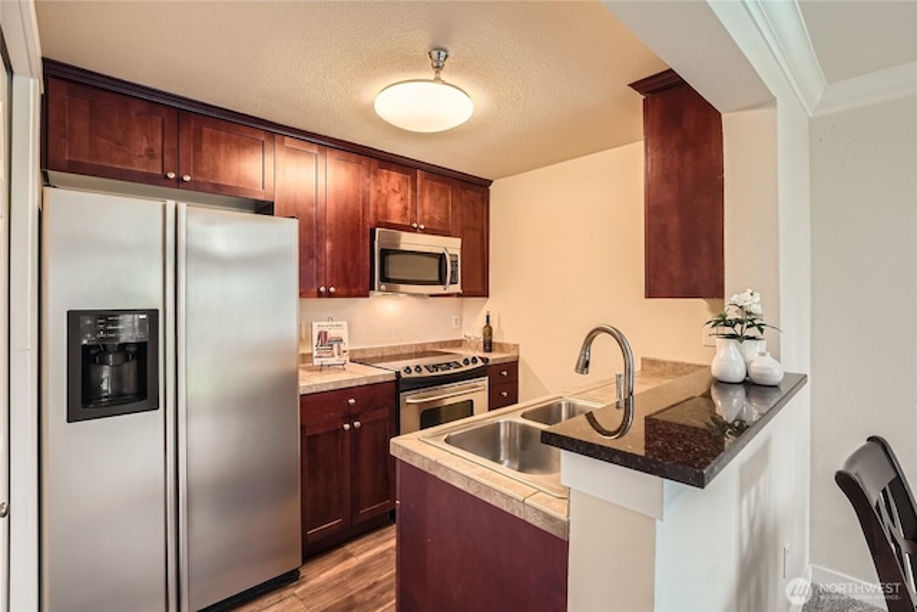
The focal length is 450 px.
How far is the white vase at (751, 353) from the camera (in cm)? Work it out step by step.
Opposite edges: (746, 338), (746, 368)
Physical size ≈ 10.3 cm
Apparent size = 368 - 338 = 30 px
Depth = focal length * physical size / apparent size = 450 * 10.3 / 30 = 154.5 cm
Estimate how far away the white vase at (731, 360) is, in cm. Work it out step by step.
Opposite edges: (728, 338), (728, 383)
Physical size ≈ 15.1 cm
Apparent size = 383 - 338 = 45 px
Depth = focal length * physical size / apparent size = 450 * 15.1 / 45 = 151.0 cm
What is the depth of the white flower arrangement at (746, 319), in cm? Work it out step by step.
Opposite edges: (704, 327), (761, 304)
Physical size ≈ 21.4 cm
Apparent size = sqrt((761 - 704)^2 + (327 - 304)^2) = 61 px
Depth = focal length * physical size / apparent size = 450 * 21.4 / 61 = 157.9 cm
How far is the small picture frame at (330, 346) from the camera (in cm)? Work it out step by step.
Opposite edges: (330, 321), (330, 365)
Physical size ≈ 29.0 cm
Apparent size = 365 - 321 = 44 px
Depth = focal length * physical size / apparent size = 450 * 29.0 / 44 = 296.6 cm
